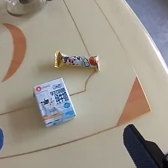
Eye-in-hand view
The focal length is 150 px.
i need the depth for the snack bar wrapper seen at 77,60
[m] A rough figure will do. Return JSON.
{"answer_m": 0.35}

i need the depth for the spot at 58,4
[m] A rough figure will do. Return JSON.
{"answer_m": 0.45}

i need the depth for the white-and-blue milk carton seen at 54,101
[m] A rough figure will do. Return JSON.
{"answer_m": 0.30}

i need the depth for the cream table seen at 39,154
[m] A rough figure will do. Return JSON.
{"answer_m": 0.29}

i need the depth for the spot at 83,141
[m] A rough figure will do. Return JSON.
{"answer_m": 0.31}

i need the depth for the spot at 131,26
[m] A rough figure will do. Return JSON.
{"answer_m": 0.44}

